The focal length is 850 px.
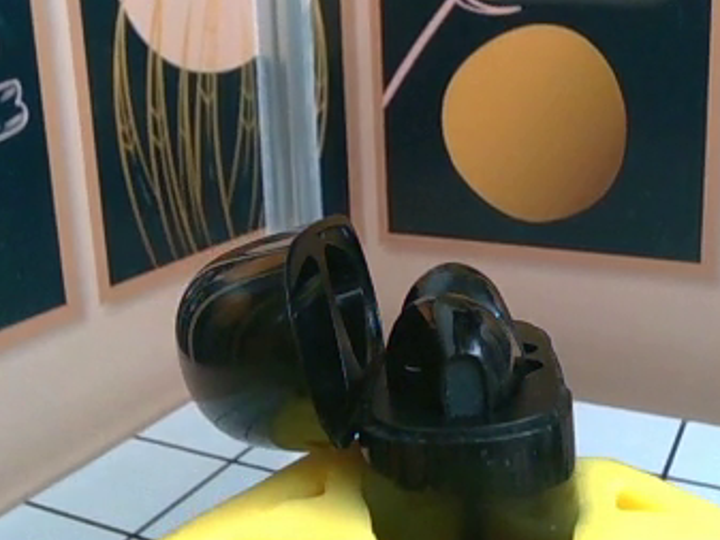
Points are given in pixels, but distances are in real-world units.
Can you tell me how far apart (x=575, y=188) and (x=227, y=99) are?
336 mm

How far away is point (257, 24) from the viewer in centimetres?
82.7

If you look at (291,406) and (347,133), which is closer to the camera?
(291,406)

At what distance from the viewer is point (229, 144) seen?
81.7 centimetres

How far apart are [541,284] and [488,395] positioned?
725 mm

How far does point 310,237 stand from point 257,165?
0.781m

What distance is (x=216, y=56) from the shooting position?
2.579 ft

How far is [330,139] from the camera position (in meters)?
0.862

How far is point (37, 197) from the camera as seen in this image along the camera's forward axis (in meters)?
0.643

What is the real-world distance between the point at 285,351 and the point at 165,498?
0.576 metres

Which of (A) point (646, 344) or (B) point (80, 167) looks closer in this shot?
(B) point (80, 167)

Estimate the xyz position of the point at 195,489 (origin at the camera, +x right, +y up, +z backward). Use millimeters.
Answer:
(-114, -153, -628)

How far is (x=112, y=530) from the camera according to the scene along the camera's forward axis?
58.7 centimetres

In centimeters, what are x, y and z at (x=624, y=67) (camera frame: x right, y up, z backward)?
(22.6, 17.3, -69.2)

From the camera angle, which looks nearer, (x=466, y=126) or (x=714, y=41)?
(x=714, y=41)

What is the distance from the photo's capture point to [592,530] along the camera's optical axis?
0.238 ft

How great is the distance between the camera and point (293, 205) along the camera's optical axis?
0.881 metres

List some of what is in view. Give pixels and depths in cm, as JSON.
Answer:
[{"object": "open black round charging case", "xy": [430, 408], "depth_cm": 7.8}]
